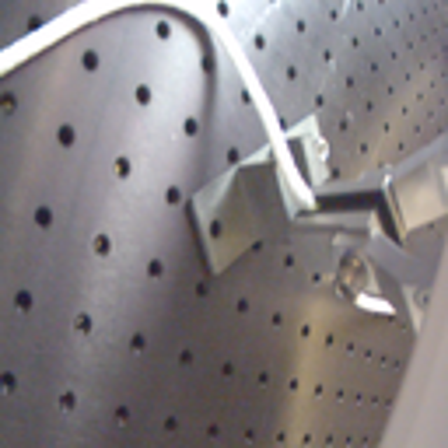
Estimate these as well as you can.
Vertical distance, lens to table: 145 mm
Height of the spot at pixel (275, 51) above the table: 0 mm
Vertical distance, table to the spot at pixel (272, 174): 26 mm
